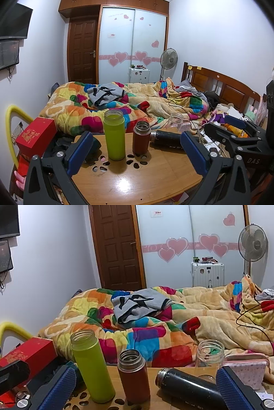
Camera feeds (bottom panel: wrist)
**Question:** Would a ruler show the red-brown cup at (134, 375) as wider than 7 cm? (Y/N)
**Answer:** N

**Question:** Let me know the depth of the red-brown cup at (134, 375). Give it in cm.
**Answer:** 32.0 cm

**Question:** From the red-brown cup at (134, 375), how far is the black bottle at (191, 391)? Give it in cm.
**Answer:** 12.2 cm

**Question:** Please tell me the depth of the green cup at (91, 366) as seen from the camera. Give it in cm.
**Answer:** 32.5 cm

